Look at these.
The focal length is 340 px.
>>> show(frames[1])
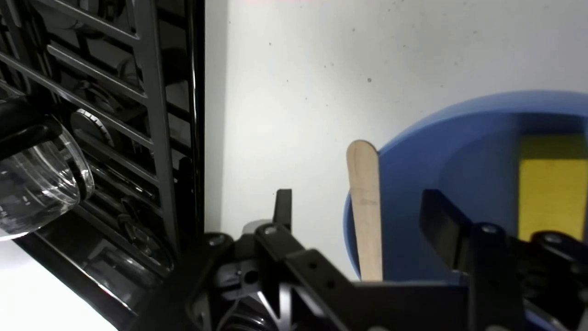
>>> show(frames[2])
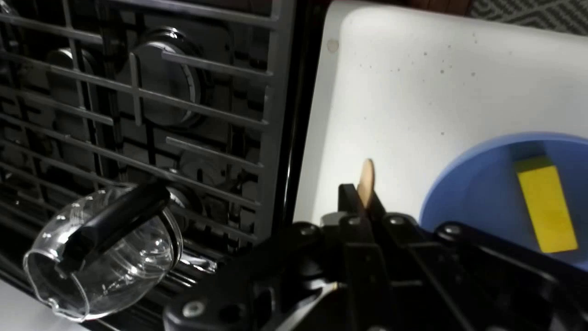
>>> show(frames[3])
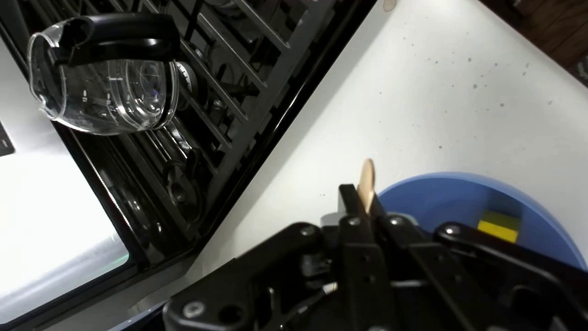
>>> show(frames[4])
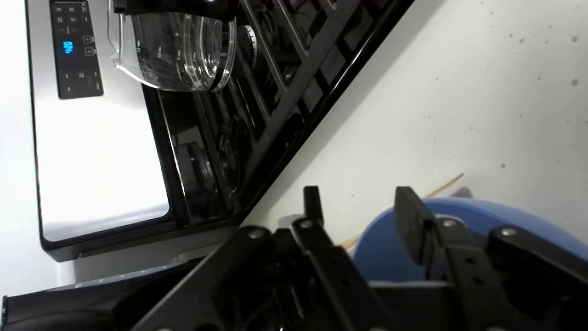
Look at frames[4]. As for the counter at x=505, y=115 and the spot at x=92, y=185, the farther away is the spot at x=92, y=185.
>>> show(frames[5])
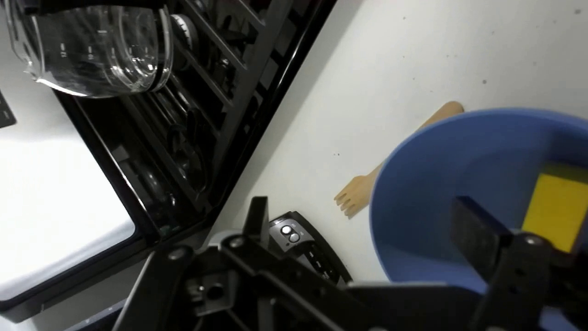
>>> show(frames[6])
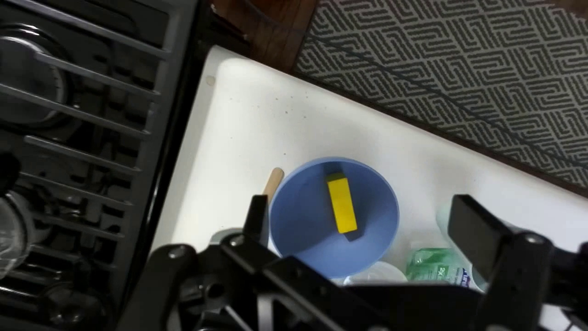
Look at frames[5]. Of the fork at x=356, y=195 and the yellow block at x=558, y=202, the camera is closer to the yellow block.
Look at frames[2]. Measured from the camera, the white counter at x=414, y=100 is 33.0 centimetres away.
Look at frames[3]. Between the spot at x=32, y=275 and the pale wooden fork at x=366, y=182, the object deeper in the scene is the spot at x=32, y=275.
